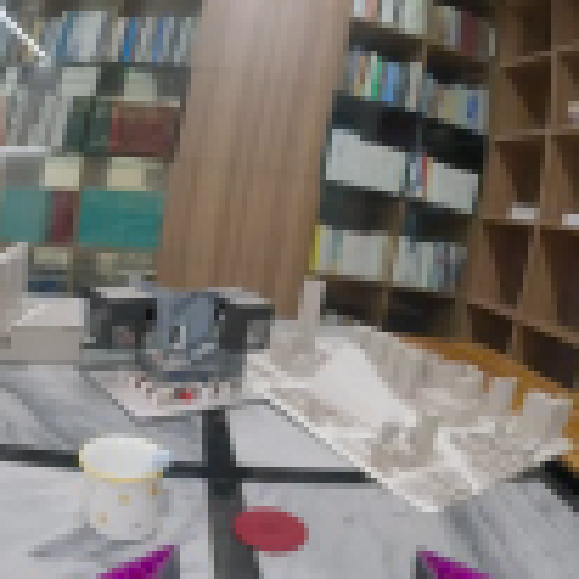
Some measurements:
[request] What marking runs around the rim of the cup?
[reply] A yellow band.
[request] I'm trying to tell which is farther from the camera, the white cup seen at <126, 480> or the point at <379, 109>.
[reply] point at <379, 109>
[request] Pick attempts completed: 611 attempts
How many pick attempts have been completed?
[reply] 611 attempts.
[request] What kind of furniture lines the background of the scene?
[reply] The background is lined with shelves, many of which are filled with books.
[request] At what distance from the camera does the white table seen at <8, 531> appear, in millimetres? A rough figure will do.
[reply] 432
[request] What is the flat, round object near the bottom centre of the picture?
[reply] It is a red disc that resembles a coaster.
